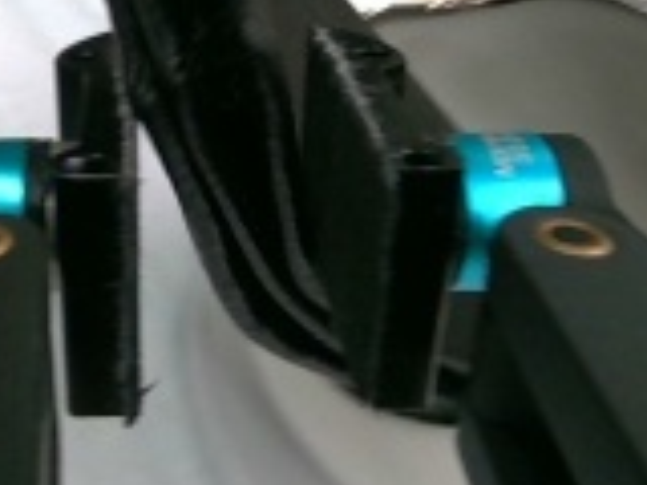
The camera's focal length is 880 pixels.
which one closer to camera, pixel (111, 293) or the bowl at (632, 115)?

Pixel (111, 293) is closer to the camera.

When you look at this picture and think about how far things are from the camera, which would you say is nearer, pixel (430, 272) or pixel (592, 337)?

Pixel (592, 337).

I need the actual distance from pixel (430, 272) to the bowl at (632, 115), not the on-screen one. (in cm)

They're about 14.9 centimetres apart.

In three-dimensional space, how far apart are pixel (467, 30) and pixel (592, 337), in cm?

roughly 17.4 centimetres

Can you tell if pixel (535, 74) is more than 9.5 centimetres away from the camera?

Yes.

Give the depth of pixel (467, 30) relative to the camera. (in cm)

Looks like 23.1 centimetres.

